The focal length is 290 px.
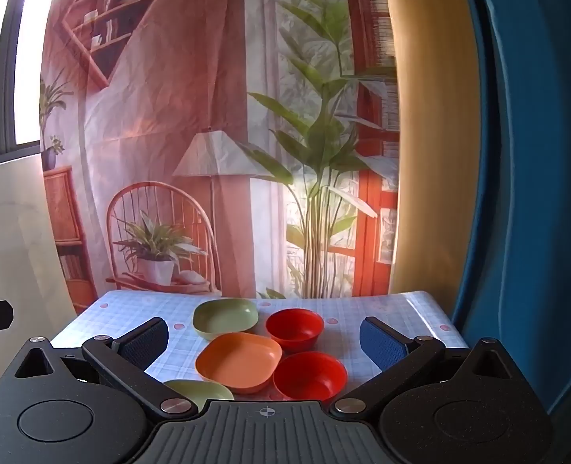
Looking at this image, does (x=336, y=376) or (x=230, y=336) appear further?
(x=230, y=336)

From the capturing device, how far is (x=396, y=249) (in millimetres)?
817

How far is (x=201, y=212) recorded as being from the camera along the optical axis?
85.1 centimetres

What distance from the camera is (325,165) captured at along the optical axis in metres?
0.764

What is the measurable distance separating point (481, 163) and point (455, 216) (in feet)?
0.623

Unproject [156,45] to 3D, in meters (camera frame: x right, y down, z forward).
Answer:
(-0.376, -0.574, 0.708)

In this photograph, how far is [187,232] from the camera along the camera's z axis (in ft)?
2.877

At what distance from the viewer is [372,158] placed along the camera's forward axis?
29.19 inches

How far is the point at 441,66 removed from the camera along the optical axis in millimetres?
676

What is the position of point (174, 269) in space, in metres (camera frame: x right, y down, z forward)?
(-0.360, 0.121, 0.921)

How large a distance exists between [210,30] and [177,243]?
2.157ft

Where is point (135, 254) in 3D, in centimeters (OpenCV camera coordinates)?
(-51.3, 7.4, 93.1)

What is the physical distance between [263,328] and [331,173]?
0.426 m

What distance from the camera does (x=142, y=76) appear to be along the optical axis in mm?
743

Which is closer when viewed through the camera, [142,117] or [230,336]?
[230,336]

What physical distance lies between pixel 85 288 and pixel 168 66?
923 mm

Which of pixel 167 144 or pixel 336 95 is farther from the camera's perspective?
pixel 167 144

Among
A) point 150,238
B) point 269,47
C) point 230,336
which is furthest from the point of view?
point 150,238

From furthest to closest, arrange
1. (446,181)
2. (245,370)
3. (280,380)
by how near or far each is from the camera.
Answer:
1. (446,181)
2. (245,370)
3. (280,380)

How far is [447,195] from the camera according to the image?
0.790m

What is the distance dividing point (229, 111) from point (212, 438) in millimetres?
805

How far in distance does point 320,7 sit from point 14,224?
55.42 inches

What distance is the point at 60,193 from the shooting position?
90.4 centimetres
